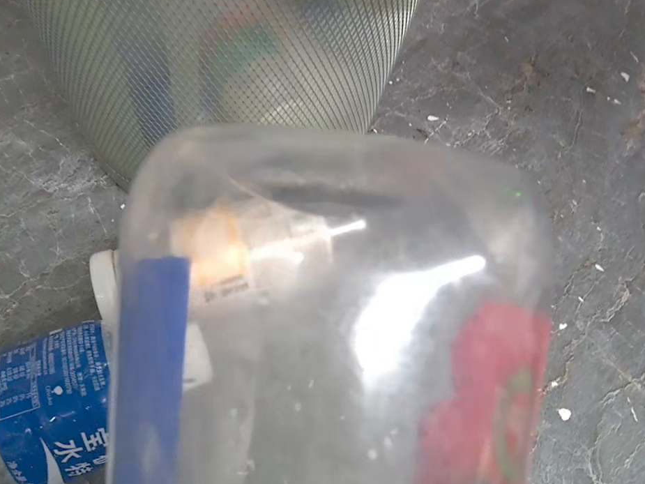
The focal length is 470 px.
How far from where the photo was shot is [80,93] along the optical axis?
251 mm

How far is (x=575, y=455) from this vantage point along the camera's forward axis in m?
0.273

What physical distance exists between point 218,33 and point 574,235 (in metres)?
0.288

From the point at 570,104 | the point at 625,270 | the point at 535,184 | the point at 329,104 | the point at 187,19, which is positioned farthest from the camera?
the point at 570,104

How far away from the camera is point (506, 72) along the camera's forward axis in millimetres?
438

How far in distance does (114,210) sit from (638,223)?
0.382m

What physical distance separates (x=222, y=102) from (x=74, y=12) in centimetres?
7.2

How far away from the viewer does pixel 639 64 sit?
476 millimetres

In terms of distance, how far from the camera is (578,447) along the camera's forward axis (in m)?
0.276

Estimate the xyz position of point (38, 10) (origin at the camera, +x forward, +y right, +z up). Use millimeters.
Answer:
(224, -135, 102)

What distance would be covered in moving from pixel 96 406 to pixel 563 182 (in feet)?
1.177

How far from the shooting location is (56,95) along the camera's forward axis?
342 mm

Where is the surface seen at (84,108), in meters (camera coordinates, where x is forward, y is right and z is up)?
(0.262, -0.134, 0.069)

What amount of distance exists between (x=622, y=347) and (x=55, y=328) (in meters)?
0.354

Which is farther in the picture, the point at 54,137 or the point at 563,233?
the point at 563,233

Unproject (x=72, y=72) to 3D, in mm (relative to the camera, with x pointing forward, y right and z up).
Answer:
(241, -129, 81)

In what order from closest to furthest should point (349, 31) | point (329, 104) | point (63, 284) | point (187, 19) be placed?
point (187, 19) → point (349, 31) → point (329, 104) → point (63, 284)

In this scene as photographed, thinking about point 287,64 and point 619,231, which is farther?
point 619,231

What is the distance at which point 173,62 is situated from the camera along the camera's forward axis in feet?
0.686

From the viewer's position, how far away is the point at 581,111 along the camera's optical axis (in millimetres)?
428

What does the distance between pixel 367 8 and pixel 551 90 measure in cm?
29.5

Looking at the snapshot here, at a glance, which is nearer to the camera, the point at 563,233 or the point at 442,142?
the point at 563,233

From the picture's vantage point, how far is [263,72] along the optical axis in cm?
21.5
